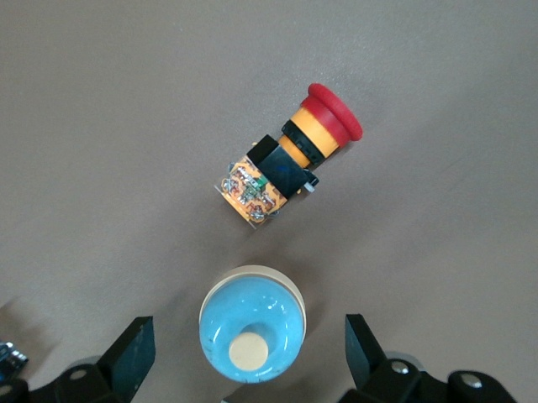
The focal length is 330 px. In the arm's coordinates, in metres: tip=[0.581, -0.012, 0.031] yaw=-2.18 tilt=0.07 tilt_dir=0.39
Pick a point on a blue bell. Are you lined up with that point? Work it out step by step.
Blue bell: at (252, 323)
Going straight down, the gripper lands at: (250, 315)
Gap right in the image: about 0.001 m
Gap up in the image: about -0.004 m
Image right, in the arm's axes = (cos(yaw), sin(yaw)) = (cos(-2.18), sin(-2.18)) = (-0.572, -0.820)
Image up, in the arm's axes = (-sin(yaw), cos(yaw)) = (0.820, -0.572)
Move = gap right * image right + gap up * image up = 0.001 * (-0.572, -0.820) + (-0.004) * (0.820, -0.572) = (-0.004, 0.001) m
Target = tip + move = (0.581, -0.012) + (-0.004, 0.001) = (0.577, -0.011) m
Distance to move = sqrt((-0.004)^2 + 0.001^2) = 0.004 m
Lined up (within 0.02 m)? 0.004 < 0.02, so yes
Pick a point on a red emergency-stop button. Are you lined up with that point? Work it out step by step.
Red emergency-stop button: at (290, 155)
Going straight down, the gripper lands at: (250, 315)
Gap right in the image: about 0.021 m
Gap up in the image: about 0.083 m
Image right, in the arm's axes = (cos(yaw), sin(yaw)) = (cos(-2.18), sin(-2.18)) = (-0.572, -0.820)
Image up, in the arm's axes = (-sin(yaw), cos(yaw)) = (0.820, -0.572)
Move = gap right * image right + gap up * image up = 0.021 * (-0.572, -0.820) + 0.083 * (0.820, -0.572) = (0.056, -0.065) m
Target = tip + move = (0.581, -0.012) + (0.056, -0.065) = (0.637, -0.077) m
Distance to move = sqrt(0.056^2 + (-0.065)^2) = 0.086 m
Lined up (within 0.02 m)? 0.086 >= 0.02, so no
